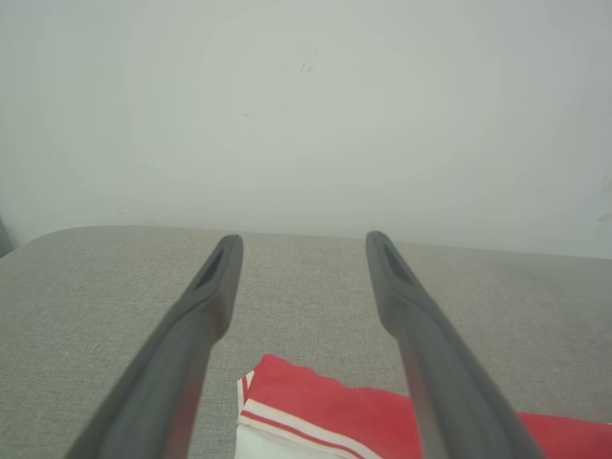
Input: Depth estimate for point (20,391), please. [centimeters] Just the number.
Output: 24.9
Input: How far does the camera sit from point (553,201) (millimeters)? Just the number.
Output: 690
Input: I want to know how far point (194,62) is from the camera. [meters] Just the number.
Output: 0.569
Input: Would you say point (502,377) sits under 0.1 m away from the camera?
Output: no
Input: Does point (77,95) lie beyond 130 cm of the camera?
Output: no
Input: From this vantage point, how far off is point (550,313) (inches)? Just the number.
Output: 14.6
